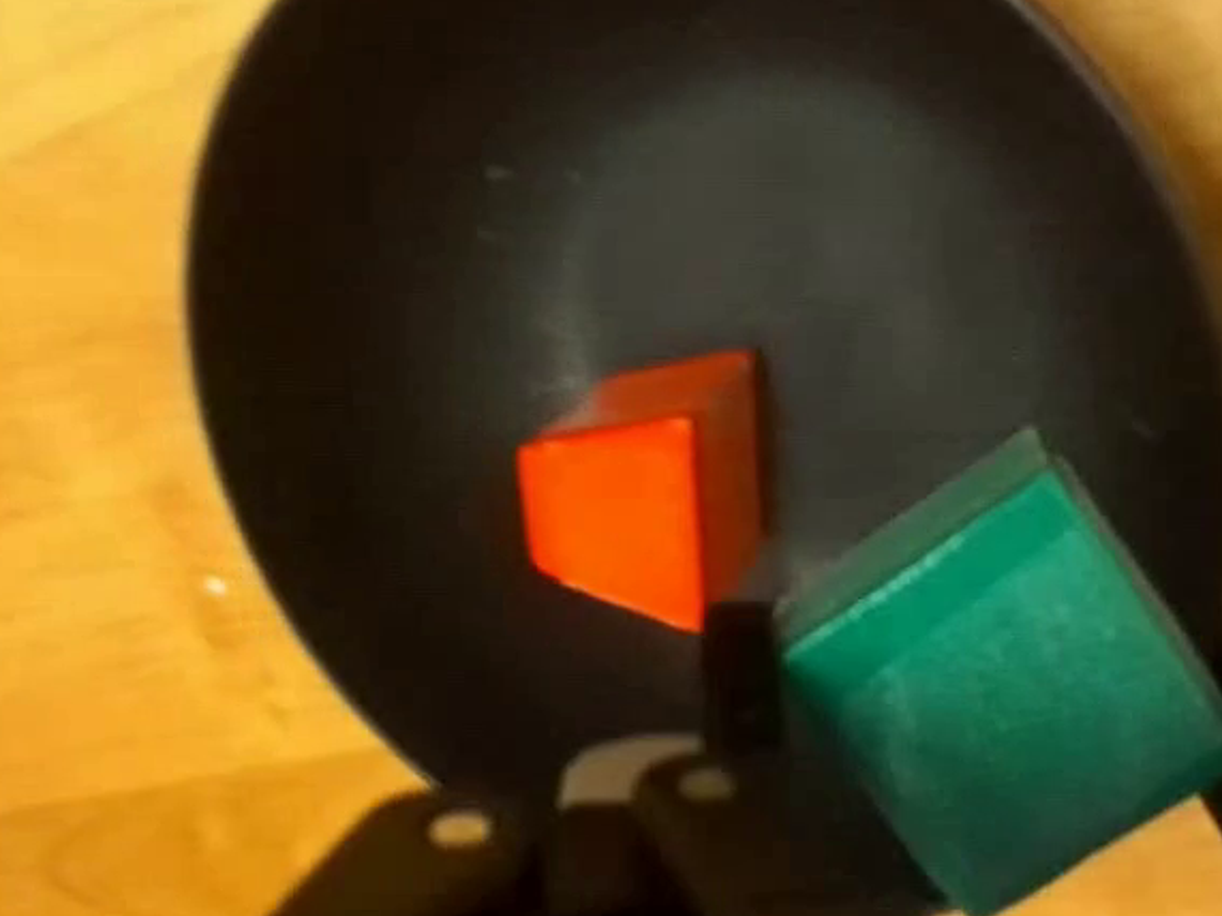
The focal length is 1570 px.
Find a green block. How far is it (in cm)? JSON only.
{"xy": [1002, 677], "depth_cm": 14.7}
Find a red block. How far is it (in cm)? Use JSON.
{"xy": [640, 474], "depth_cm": 25.8}
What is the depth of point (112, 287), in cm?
35.4
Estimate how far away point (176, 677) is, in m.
0.401
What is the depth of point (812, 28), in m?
0.255
